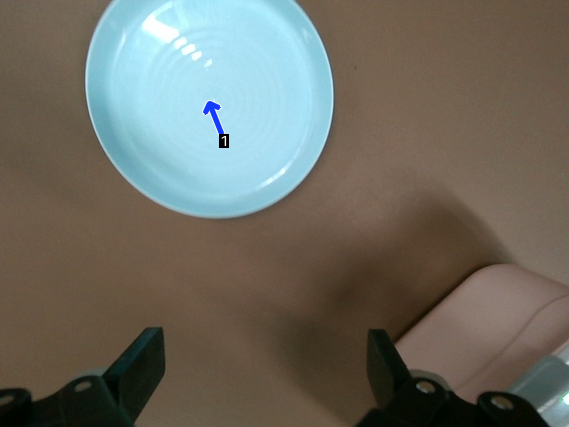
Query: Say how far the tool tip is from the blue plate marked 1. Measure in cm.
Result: 19.8
